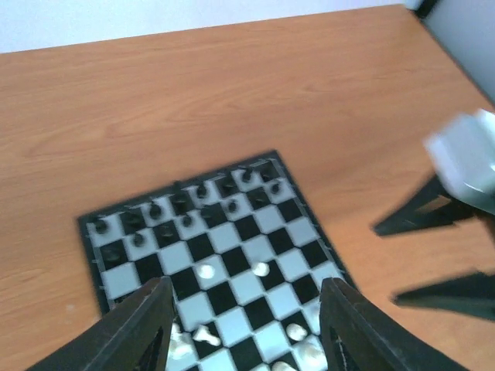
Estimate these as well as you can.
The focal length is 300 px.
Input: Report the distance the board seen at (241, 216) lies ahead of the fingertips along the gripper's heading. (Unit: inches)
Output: About 10.5in.
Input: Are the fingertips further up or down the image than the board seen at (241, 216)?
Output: Down.
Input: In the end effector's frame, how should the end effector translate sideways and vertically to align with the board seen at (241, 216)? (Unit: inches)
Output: Left by 0.3in and down by 5.0in.
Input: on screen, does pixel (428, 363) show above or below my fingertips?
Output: Below.
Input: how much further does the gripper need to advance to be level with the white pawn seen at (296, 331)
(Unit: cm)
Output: About 16.1cm.
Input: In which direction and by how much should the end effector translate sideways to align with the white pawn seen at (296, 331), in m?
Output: Right by 0.055m.
